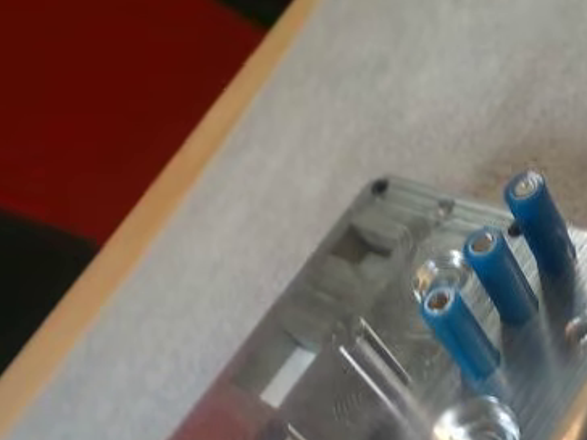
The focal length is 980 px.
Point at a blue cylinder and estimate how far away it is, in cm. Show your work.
Pixel: (445, 313)
Opposite edges: (442, 344), (476, 322)
Size in the image = √((476 - 442)² + (344 - 322)²) = 40 px
Real size ≈ 1.7 cm
Distance = focal length · real size / size in the image = 980 · 1.7 / 40 = 41.6 cm
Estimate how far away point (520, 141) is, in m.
0.58
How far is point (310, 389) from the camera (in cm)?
46.9
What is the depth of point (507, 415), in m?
0.41
